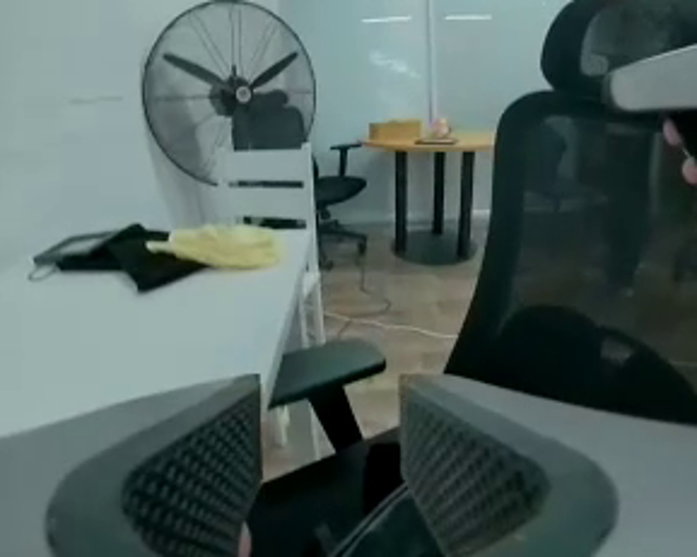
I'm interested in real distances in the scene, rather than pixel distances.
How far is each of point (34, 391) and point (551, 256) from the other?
676 mm

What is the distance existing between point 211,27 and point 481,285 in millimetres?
1420

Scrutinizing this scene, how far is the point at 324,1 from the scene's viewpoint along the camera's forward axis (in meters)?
2.21

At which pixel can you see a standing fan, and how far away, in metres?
(227, 90), 1.340 metres

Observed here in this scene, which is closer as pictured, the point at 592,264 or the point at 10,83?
the point at 592,264

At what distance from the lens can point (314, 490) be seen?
0.55 m

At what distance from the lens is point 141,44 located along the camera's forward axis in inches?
42.03

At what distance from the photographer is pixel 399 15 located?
2.26 metres

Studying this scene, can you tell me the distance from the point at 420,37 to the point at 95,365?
9.431 feet

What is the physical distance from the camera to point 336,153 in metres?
2.80

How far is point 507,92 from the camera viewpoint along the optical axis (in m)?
2.53

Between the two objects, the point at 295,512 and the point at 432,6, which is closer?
the point at 295,512

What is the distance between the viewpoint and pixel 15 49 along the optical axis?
556mm

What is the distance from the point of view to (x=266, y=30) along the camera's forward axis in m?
1.33

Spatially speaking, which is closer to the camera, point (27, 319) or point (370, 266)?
point (27, 319)

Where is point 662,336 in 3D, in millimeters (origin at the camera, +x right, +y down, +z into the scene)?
(409, 95, 408)

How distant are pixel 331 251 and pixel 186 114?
4.875 ft

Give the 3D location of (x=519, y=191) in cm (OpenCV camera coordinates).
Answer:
(26.9, -12.7, 53.0)
